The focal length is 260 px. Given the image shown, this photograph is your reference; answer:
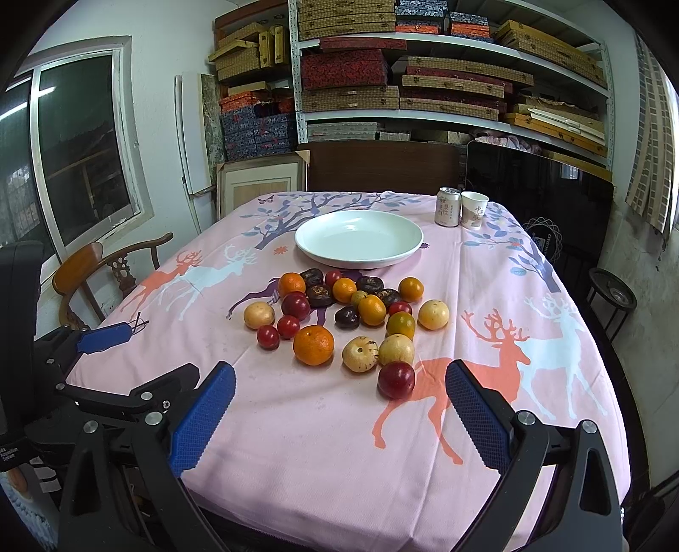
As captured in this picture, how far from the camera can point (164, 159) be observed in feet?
3.714

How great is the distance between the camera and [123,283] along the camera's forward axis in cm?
96.0

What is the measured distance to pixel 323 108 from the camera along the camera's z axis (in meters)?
1.185

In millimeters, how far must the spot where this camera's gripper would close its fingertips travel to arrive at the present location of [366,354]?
163

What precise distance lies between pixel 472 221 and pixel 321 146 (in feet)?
3.517

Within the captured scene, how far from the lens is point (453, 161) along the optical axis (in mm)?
1149

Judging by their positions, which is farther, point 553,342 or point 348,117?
point 348,117

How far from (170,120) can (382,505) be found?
181.6 cm

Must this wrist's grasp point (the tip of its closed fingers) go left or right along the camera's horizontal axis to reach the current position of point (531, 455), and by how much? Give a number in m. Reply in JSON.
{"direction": "right", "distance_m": 0.054}

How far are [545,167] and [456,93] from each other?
0.596m

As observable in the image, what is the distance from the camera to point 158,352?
0.321 m

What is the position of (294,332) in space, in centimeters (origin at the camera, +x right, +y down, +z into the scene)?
(-6.1, 5.6, 33.7)

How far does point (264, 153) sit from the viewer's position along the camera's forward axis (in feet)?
4.951

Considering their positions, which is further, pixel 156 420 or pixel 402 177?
pixel 402 177

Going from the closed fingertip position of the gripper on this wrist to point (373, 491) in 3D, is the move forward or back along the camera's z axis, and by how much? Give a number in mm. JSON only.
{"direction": "forward", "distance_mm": 52}

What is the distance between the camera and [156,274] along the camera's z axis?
50.8 centimetres

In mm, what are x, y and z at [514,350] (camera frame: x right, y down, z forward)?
(233, 80, 288)

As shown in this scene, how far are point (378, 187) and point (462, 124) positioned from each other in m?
0.627

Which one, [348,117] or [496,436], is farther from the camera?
[348,117]

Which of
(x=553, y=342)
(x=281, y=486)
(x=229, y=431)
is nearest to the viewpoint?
(x=281, y=486)

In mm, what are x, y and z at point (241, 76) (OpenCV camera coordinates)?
(-659, -1419, 1213)

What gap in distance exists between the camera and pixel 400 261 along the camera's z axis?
480 mm

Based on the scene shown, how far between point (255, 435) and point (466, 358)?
0.855ft

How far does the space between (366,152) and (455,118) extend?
52.6cm

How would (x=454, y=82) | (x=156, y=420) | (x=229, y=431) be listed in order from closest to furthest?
(x=156, y=420)
(x=229, y=431)
(x=454, y=82)

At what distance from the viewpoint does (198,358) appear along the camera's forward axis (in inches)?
12.46

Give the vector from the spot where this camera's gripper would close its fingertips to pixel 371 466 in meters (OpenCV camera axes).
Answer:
(0.027, 0.127, 0.073)
